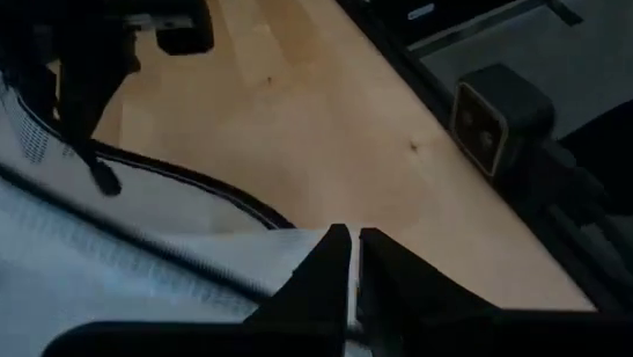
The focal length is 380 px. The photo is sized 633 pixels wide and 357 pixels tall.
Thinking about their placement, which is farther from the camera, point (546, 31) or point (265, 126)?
point (546, 31)

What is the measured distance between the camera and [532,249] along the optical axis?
19.2 centimetres

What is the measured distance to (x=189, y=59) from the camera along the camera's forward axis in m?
0.410

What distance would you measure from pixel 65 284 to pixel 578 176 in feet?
0.933

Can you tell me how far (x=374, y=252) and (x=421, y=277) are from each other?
15mm

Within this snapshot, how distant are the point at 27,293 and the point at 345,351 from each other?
193 millimetres

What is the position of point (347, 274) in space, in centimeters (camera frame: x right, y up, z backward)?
(0.6, -1.9, -7.4)

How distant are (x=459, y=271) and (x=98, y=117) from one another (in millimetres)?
230

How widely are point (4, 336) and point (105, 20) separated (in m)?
0.194

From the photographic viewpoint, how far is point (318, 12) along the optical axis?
1.292ft

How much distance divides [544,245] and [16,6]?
308 mm

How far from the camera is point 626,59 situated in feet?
4.503

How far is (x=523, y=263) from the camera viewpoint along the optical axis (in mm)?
189

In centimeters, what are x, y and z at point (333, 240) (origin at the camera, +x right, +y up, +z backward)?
(0.4, -1.5, -9.1)

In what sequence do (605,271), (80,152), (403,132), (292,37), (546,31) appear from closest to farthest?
(605,271)
(80,152)
(403,132)
(292,37)
(546,31)

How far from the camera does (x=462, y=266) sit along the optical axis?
197 mm

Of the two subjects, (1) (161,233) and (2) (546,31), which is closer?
(1) (161,233)

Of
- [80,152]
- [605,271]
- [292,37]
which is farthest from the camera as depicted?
[292,37]

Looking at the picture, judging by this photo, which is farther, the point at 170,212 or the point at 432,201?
the point at 170,212

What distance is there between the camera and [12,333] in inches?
8.50

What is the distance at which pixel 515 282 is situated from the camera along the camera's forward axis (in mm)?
185

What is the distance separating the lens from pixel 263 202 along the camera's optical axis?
25.9cm

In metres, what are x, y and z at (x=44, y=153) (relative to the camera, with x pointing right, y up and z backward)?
(-0.158, 0.014, -0.213)
